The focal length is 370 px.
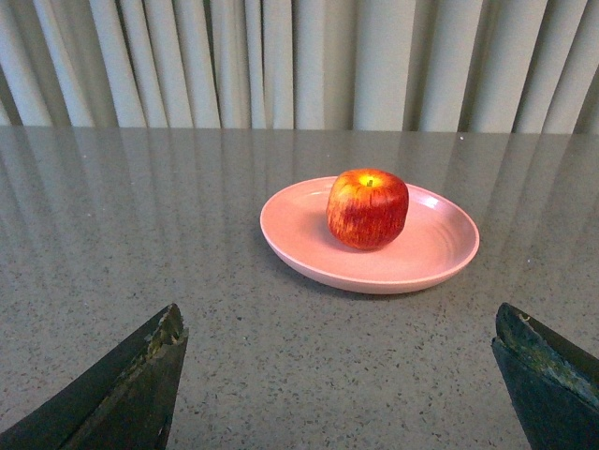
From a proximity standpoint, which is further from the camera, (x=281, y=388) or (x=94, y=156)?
(x=94, y=156)

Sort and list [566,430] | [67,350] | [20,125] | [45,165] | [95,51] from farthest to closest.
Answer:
1. [20,125]
2. [95,51]
3. [45,165]
4. [67,350]
5. [566,430]

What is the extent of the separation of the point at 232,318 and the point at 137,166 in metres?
0.36

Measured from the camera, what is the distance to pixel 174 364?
0.296 ft

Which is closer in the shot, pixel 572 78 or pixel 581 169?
pixel 581 169

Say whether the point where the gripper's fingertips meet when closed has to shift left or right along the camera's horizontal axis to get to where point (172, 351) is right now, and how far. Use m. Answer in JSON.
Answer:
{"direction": "left", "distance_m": 0.039}

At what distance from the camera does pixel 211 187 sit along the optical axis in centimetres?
47.2

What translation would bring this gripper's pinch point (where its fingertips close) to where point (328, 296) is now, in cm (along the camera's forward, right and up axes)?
(18.7, 1.4, -3.0)

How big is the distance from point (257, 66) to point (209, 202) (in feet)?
1.12

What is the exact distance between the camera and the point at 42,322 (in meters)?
0.26

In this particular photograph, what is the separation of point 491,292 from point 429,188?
213mm

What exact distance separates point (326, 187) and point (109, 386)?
364 mm

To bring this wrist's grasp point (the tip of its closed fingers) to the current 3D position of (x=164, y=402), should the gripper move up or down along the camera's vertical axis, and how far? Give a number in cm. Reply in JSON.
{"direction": "down", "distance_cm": 1.9}

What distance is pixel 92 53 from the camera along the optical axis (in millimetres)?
661

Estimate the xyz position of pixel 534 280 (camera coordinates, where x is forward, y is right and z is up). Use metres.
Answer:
(0.313, 0.199, -0.043)

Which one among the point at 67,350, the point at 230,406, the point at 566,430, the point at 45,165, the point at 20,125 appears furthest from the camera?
the point at 20,125

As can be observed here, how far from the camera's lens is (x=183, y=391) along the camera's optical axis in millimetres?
215

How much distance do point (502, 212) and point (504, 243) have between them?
7.6 cm

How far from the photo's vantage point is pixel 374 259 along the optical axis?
1.075ft

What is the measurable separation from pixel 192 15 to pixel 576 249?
2.072ft

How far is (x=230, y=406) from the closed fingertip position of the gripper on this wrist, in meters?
0.14

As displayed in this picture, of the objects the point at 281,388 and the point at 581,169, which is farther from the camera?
the point at 581,169

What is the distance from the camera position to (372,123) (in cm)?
71.9

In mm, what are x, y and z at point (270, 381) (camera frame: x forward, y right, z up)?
(222, -17, -90)

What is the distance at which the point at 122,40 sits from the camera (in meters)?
0.64

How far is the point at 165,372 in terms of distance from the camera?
0.09 meters

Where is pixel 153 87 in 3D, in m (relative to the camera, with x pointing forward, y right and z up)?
(0.672, -0.265, 0.258)
